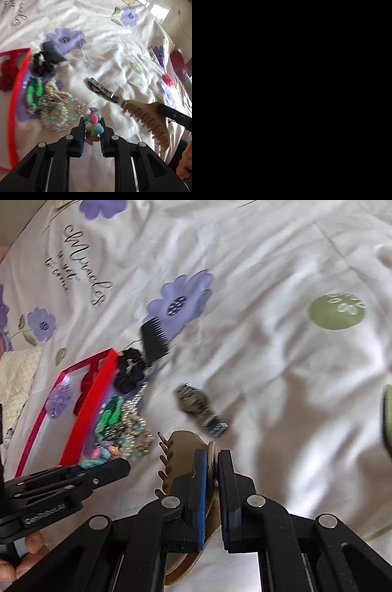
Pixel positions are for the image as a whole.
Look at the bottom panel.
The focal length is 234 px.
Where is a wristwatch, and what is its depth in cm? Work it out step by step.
Location: (201, 410)
Edge pixels: (193, 417), (209, 401)
Size in the image = √((209 - 193)² + (417 - 401)²) = 23 px
Real size ≈ 2.5 cm
Distance = focal length × real size / size in the image = 234 × 2.5 / 23 = 25.4 cm
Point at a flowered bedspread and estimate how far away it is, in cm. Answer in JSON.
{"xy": [280, 306], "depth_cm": 26.9}
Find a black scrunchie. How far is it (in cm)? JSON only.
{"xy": [130, 368], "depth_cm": 37.7}
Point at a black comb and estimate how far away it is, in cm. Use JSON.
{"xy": [156, 338], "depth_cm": 40.8}
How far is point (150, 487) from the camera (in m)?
0.210
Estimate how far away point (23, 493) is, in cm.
12.7
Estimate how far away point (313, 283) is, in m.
0.268
